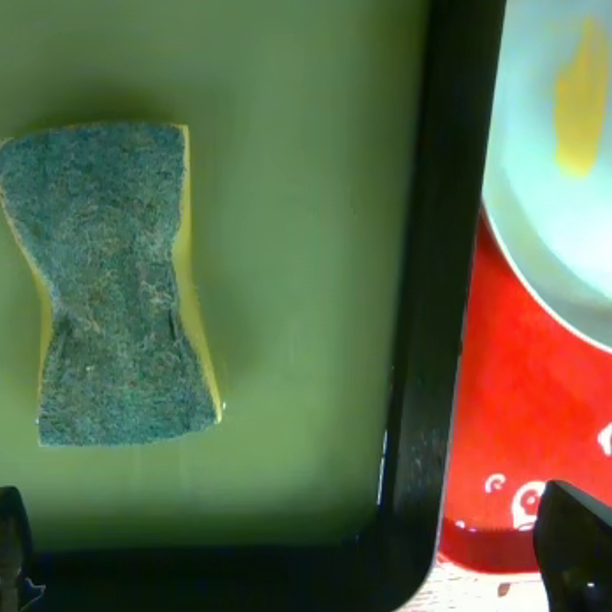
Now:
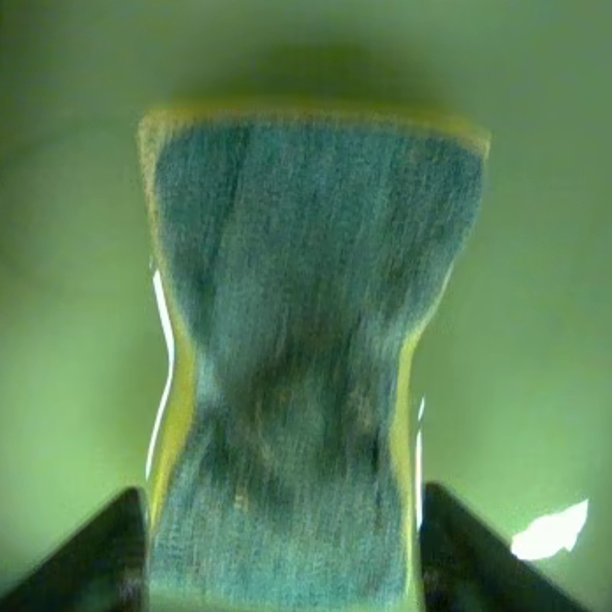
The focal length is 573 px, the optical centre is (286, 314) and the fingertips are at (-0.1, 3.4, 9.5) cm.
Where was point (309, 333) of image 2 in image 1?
[103, 245]
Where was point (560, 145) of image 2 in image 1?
[250, 129]
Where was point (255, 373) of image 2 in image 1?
[80, 282]
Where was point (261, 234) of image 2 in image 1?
[65, 194]
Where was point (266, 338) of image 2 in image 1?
[81, 257]
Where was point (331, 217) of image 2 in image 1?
[101, 176]
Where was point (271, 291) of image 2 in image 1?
[77, 225]
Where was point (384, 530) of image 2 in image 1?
[187, 373]
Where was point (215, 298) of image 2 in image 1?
[47, 239]
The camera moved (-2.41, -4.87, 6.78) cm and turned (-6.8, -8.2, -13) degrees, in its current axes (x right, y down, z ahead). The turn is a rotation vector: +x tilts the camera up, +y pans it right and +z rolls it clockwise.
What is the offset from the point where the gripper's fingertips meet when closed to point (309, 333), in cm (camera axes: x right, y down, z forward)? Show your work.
In image 1: (103, 245)
Lens distortion: small
With the camera's turn undone = (103, 245) rotated by (6.8, 8.2, 13) degrees = (213, 148)
Parallax in y = 148 − 333 = -185 px
Pixels from centre = 148 − 314 = -166 px
Depth = (focal length × move down − pixels from centre × move ahead) ÷ parallax = (573 × (-4.87) − (-166) × 6.78) ÷ (-185) = (-2790.51 − (-1125.48)) ÷ (-185) = -1665.03 ÷ (-185) = 9.0 cm
Right of the camera = (x − centre x) × depth ÷ focal length = (309 − 286) × 9.0 ÷ 573 = 0.4 cm
Down from the camera = (y − centre y) × depth ÷ focal length = (333 − 314) × 9.0 ÷ 573 = 0.3 cm
Offset = (right, down, depth) − fingertips = (0.4, 0.3, 9.0) − (-0.1, 3.4, 9.5) = (0.5, -3.1, -0.5) cm
Between the fingers? no
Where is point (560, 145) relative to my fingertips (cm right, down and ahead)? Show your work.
In image 1: (250, 129)
Lens distortion: small
With the camera's turn undone = (250, 129) rotated by (6.8, 8.2, 13) degrees = (385, 55)
Parallax in x = 385 − 560 = -175 px
Pixels from centre = 385 − 286 = 99 px
Depth = (focal length × move right − pixels from centre × move ahead) ÷ parallax = (573 × (-2.41) − 99 × 6.78) ÷ (-175) = (-1380.93 − 671.22) ÷ (-175) = -2052.15 ÷ (-175) = 11.7 cm
Right of the camera = (x − centre x) × depth ÷ focal length = (560 − 286) × 11.7 ÷ 573 = 5.6 cm
Down from the camera = (y − centre y) × depth ÷ focal length = (145 − 314) × 11.7 ÷ 573 = -3.5 cm
Offset = (right, down, depth) − fingertips = (5.6, -3.5, 11.7) − (-0.1, 3.4, 9.5) = (5.7, -6.9, 2.2) cm
Between the fingers? no
